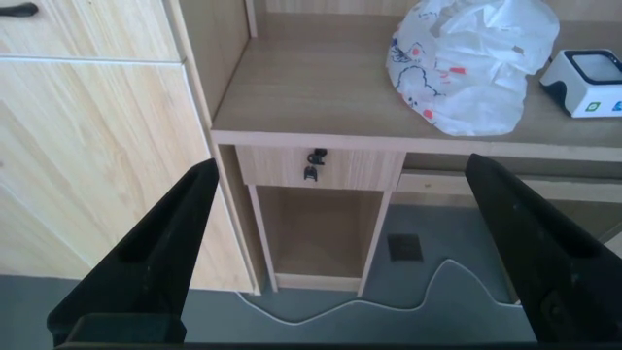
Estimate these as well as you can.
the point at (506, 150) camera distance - 48.3 centimeters
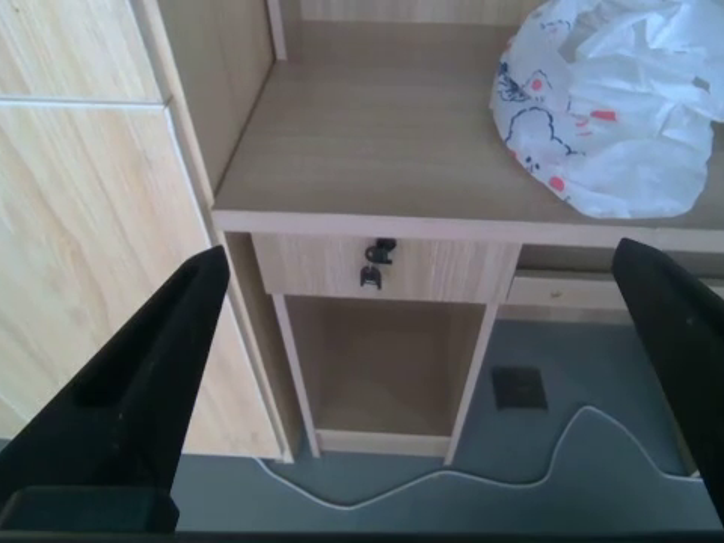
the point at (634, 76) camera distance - 39.0 centimeters
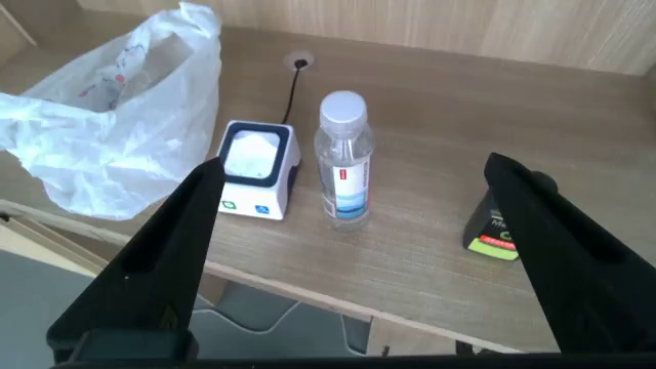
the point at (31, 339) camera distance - 98.1 centimeters
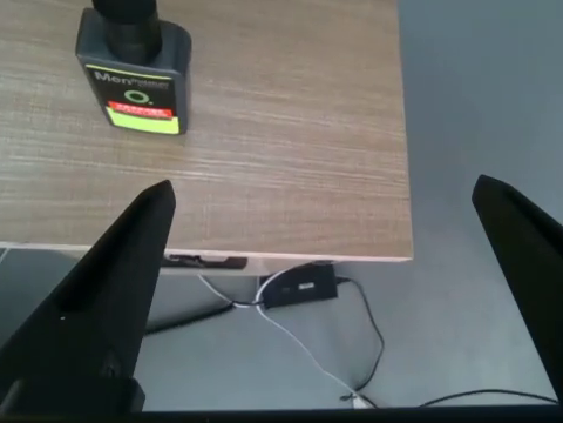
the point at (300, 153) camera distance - 37.3 centimeters
